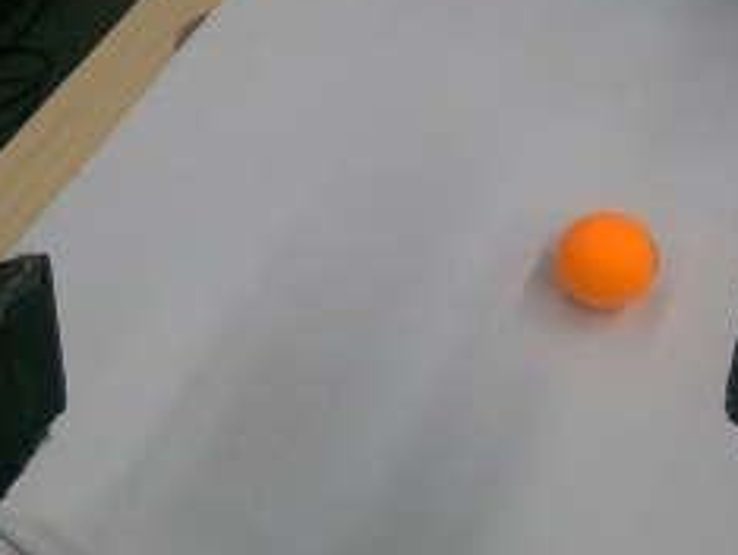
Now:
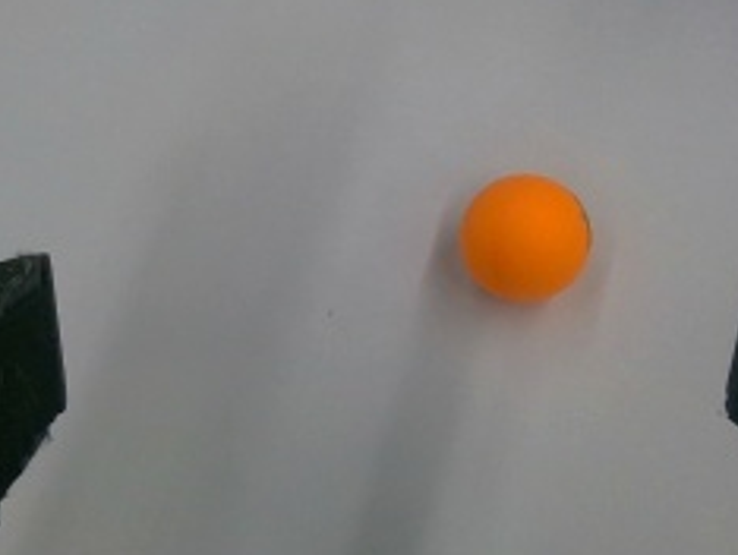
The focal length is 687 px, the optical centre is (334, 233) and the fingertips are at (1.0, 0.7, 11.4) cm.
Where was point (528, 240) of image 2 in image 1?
[606, 260]
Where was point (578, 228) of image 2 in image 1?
[648, 254]
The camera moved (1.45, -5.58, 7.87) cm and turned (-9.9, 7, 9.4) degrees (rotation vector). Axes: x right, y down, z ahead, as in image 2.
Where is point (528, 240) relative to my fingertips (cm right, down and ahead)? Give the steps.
Match in image 1: (606, 260)
Lens distortion: small
Corrected for the turn = (606, 260) rotated by (9.9, -7, -9.4) degrees = (507, 105)
Parallax in y = 105 − 240 = -135 px
Pixels from centre = 105 − 233 = -128 px
Depth = (focal length × move down − pixels from centre × move ahead) ÷ parallax = (687 × (-5.58) − (-128) × 7.87) ÷ (-135) = (-3833.46 − (-1007.36)) ÷ (-135) = -2826.1 ÷ (-135) = 20.9 cm
Right of the camera = (x − centre x) × depth ÷ focal length = (528 − 334) × 20.9 ÷ 687 = 5.9 cm
Down from the camera = (y − centre y) × depth ÷ focal length = (240 − 233) × 20.9 ÷ 687 = 0.2 cm
From the fingertips = (right, down, depth) − fingertips = (5.9, 0.2, 20.9) − (1.0, 0.7, 11.4) = (4.9, -0.5, 9.5) cm
Between the fingers? no
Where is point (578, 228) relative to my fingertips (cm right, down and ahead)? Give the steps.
Match in image 1: (648, 254)
Lens distortion: small
Corrected for the turn = (648, 254) rotated by (9.9, -7, -9.4) degrees = (545, 93)
Parallax in y = 93 − 228 = -135 px
Pixels from centre = 93 − 233 = -140 px
Depth = (focal length × move down − pixels from centre × move ahead) ÷ parallax = (687 × (-5.58) − (-140) × 7.87) ÷ (-135) = (-3833.46 − (-1101.8)) ÷ (-135) = -2731.66 ÷ (-135) = 20.2 cm
Right of the camera = (x − centre x) × depth ÷ focal length = (578 − 334) × 20.2 ÷ 687 = 7.2 cm
Down from the camera = (y − centre y) × depth ÷ focal length = (228 − 233) × 20.2 ÷ 687 = -0.1 cm
From the fingertips = (right, down, depth) − fingertips = (7.2, -0.1, 20.2) − (1.0, 0.7, 11.4) = (6.2, -0.8, 8.8) cm
Between the fingers? no
